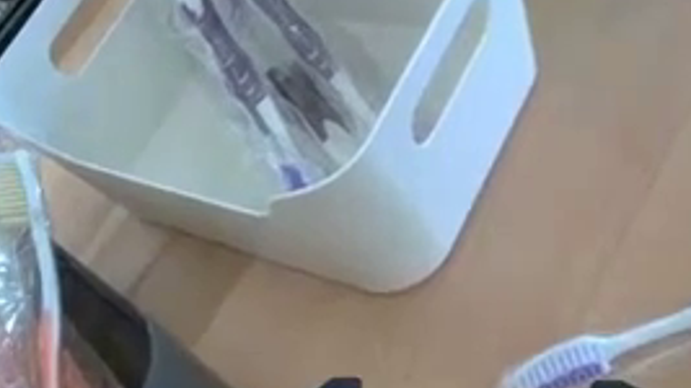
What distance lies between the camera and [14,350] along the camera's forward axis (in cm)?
29.2

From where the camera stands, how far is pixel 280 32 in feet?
1.147

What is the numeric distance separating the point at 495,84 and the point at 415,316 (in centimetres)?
9.0

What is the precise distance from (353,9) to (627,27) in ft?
0.377

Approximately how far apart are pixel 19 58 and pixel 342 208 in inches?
7.28

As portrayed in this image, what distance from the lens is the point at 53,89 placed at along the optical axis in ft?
1.246

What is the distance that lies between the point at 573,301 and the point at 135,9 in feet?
0.805

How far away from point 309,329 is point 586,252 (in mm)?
107

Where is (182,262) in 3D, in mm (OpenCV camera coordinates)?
(-70, 30, 367)

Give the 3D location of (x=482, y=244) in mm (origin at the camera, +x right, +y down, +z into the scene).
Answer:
(51, 19, 307)

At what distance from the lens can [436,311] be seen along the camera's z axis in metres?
0.299

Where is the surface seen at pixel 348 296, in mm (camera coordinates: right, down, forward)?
(1, 40, 319)

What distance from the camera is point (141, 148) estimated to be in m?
0.418

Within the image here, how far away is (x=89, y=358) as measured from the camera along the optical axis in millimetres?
311

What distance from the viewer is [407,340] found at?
297 mm

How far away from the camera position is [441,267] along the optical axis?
12.13 inches

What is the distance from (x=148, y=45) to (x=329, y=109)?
0.122m

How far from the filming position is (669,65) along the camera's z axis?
1.036 feet
